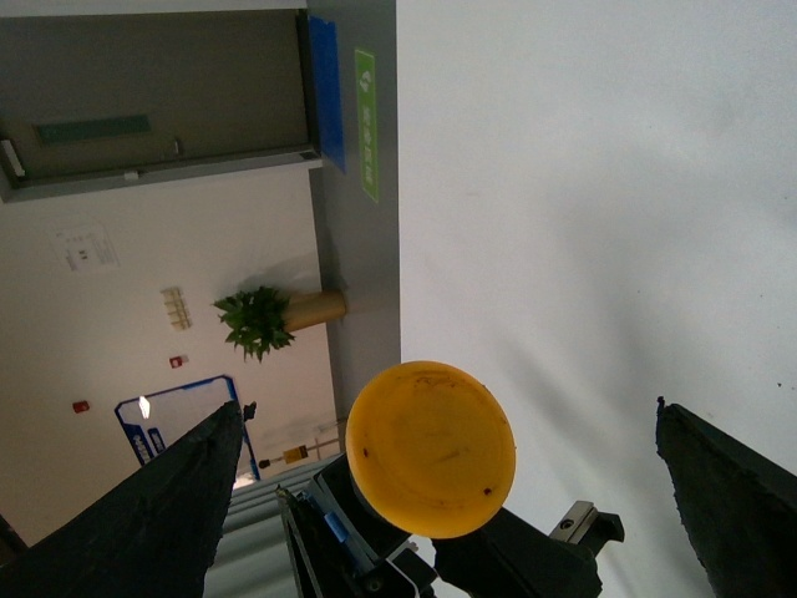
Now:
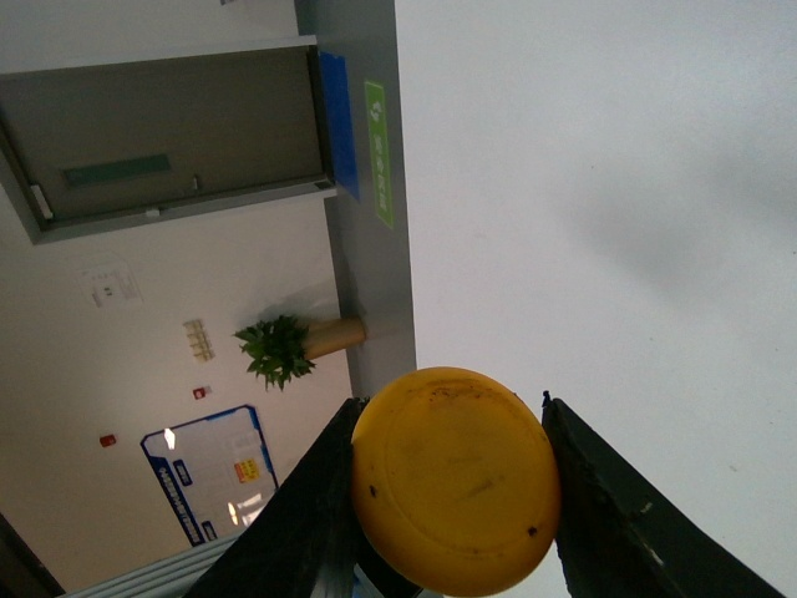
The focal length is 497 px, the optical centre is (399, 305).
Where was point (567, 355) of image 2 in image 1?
[557, 314]
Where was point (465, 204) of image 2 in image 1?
[460, 163]
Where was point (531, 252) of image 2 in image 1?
[526, 209]
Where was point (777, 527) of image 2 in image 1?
hidden
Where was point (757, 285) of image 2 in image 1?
[755, 236]
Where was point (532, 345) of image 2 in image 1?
[522, 305]
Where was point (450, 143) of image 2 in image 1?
[448, 99]
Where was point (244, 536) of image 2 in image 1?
on the gripper
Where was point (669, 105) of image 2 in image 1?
[680, 51]
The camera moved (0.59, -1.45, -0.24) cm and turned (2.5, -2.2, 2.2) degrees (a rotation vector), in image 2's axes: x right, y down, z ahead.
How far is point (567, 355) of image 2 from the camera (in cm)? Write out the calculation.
Match in image 1: (557, 314)
Lens distortion: small
Without the rotation = (557, 314) rotated by (-2.5, 2.2, -2.2) degrees = (579, 329)
Shift in y = 329 - 355 = -26 px
Pixels from centre = 329 - 305 = 24 px
Depth = (focal length × move down - pixels from centre × move ahead) / shift = (497 × (-1.45) - 24 × (-0.24)) / (-26) = (-720.65 - (-5.76)) / (-26) = -714.89 / (-26) = 27.5 cm
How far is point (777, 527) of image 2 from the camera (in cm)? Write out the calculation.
Match in image 1: hidden, so can't triangulate
Depth ≈ 18.5 cm
